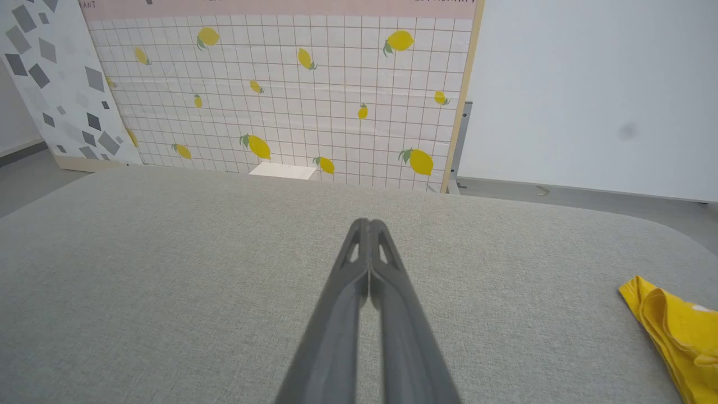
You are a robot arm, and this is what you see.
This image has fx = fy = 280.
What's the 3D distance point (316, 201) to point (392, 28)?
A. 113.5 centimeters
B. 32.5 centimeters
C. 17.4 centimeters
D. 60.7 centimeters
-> D
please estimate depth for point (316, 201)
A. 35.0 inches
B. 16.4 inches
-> B
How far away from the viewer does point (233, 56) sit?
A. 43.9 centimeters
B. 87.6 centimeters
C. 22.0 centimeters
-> B
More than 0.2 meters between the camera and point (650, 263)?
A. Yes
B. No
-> A
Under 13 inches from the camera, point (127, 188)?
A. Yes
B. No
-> B
